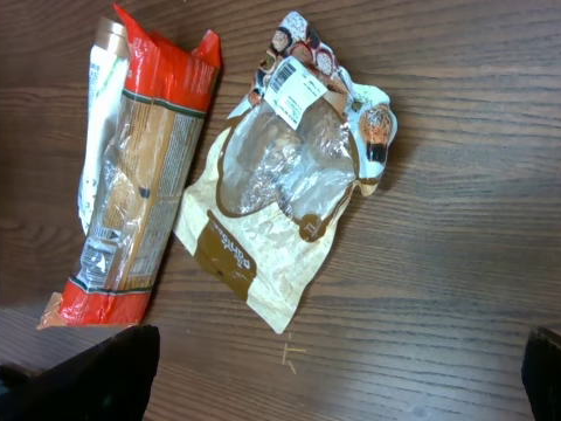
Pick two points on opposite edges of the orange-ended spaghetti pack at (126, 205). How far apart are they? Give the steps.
True size ≈ 26.7 cm
Edges: (99, 324), (166, 39)
Apparent size = √((166 − 99)² + (324 − 39)²) = 293 px
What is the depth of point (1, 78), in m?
0.461
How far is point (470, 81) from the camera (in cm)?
26.0
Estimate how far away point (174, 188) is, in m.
0.346
